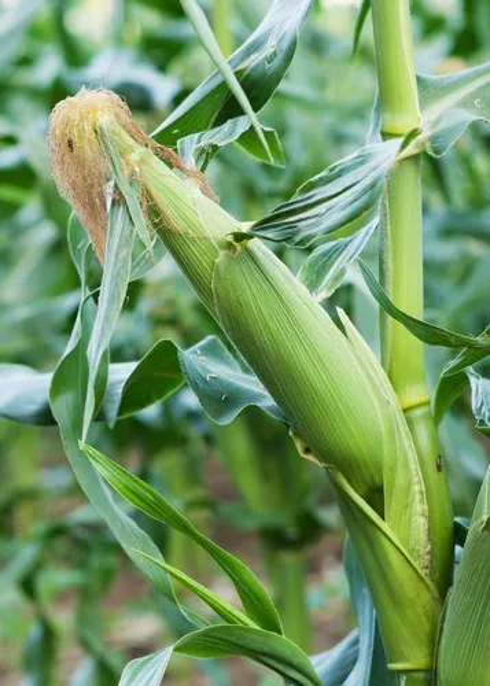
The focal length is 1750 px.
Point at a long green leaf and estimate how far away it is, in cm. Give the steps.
Location: (184, 526)
Endpoints: (84, 446), (280, 626)
Apparent size = sqrt((280 - 84)^2 + (626 - 446)^2) = 266 px
Actual size: about 13.5 cm
Distance from the camera = focal length * actual size / apparent size = 1750 * 13.5 / 266 = 88.8 cm
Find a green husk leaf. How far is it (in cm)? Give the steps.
Location: (301, 360)
Endpoints: (232, 247), (378, 489)
Apparent size = sqrt((378 - 232)^2 + (489 - 247)^2) = 283 px
Actual size: about 13.6 cm
Distance from the camera = focal length * actual size / apparent size = 1750 * 13.6 / 283 = 84.1 cm
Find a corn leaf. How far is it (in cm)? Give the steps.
Location: (110, 298)
Endpoints: (83, 438), (124, 205)
Apparent size = sqrt((124 - 83)^2 + (438 - 205)^2) = 237 px
Actual size: about 11.4 cm
Distance from the camera = focal length * actual size / apparent size = 1750 * 11.4 / 237 = 84.2 cm
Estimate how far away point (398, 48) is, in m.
0.890
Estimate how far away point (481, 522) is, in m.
0.842
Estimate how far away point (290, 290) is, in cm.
84.3
